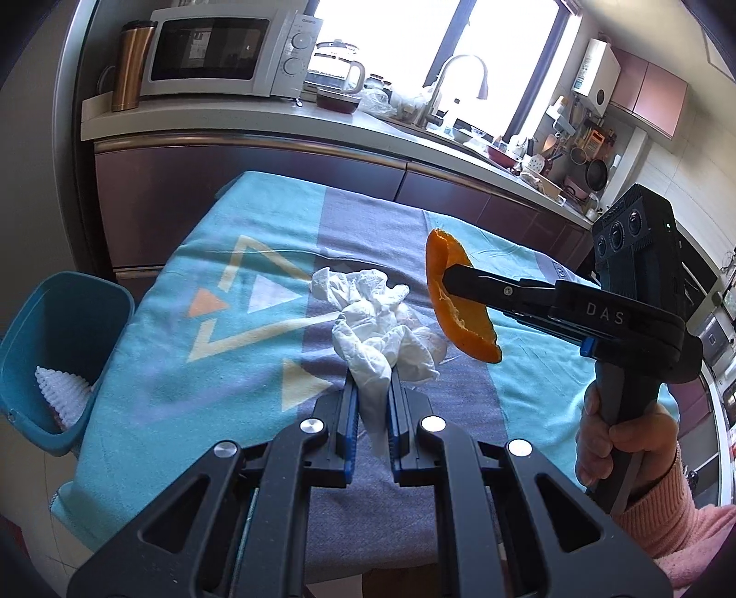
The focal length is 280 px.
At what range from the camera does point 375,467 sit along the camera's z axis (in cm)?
14.7

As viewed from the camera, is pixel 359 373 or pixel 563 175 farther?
pixel 563 175

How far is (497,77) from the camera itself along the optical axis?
1.11 m

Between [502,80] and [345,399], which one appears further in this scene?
[502,80]

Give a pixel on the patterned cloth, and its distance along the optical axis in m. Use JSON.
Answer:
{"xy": [258, 350], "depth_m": 0.177}

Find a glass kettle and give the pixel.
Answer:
(336, 69)

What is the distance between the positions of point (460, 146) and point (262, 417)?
1.35 meters

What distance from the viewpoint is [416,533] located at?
120 mm

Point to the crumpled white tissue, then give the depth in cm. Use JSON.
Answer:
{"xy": [382, 322], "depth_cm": 13.1}

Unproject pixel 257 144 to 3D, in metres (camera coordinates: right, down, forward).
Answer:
(-0.215, -0.292, 0.451)

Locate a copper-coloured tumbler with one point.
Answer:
[131,65]

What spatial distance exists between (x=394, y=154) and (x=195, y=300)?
0.56 meters

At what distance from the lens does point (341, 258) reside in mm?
270

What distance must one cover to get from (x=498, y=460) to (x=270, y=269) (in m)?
0.22

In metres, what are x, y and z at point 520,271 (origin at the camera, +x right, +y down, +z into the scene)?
(0.257, -0.045, 0.434)

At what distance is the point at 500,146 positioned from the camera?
138.6 cm

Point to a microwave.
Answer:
(221, 55)

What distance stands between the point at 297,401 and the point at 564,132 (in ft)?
6.67

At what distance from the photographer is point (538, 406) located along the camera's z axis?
0.736 ft

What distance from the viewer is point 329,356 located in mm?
191

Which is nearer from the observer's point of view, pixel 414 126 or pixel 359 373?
pixel 359 373

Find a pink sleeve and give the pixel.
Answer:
(667, 520)

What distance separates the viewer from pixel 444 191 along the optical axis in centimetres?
71.0
